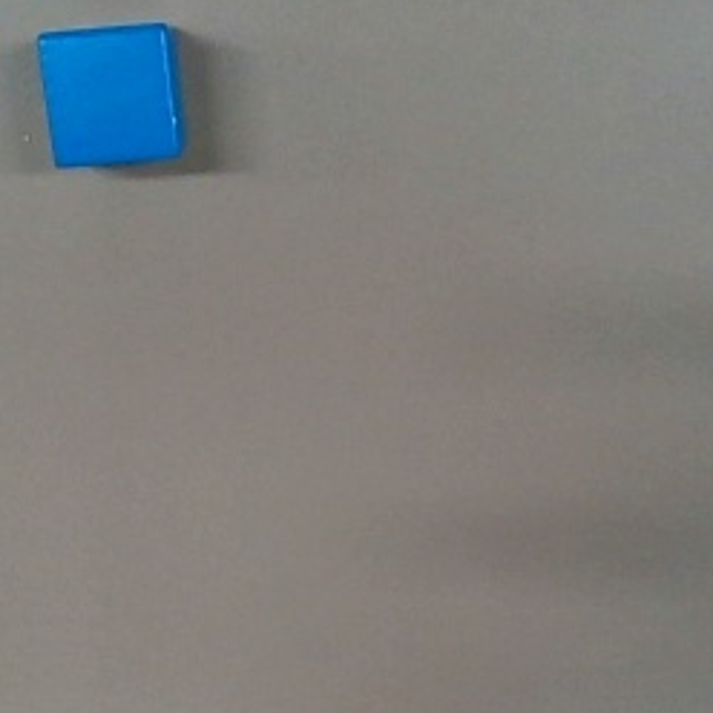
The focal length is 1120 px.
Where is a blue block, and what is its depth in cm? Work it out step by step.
Pixel: (110, 76)
Edge pixels: (106, 30), (117, 162)
Size in the image = sqrt((117 - 106)^2 + (162 - 30)^2) = 132 px
True size: about 4.7 cm
Distance from the camera = focal length * true size / size in the image = 1120 * 4.7 / 132 = 39.9 cm
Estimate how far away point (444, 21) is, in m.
0.455
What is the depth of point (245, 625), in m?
0.568
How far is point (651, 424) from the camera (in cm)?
52.4
